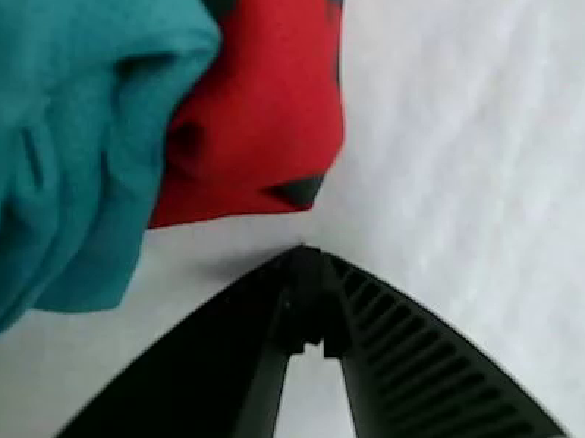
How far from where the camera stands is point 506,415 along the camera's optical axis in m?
0.086

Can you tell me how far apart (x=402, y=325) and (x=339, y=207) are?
0.082ft

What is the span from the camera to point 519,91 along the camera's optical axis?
0.107m

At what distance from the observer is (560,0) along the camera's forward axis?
0.101 metres

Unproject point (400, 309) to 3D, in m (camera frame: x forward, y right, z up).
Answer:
(0.109, 0.018, -0.015)

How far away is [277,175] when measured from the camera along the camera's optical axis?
0.092m

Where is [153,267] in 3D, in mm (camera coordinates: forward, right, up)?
(128, -26, -9)

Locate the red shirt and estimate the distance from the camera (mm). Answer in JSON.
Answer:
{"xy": [257, 15], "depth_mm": 77}

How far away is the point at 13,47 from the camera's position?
0.216 feet

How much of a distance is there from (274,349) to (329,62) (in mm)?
46

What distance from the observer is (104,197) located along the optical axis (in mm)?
89

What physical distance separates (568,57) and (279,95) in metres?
0.053

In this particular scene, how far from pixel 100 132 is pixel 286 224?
0.046 meters

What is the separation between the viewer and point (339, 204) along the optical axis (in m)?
0.118

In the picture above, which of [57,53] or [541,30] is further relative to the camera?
[541,30]

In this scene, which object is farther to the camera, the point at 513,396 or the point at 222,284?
the point at 222,284

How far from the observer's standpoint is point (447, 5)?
104 mm
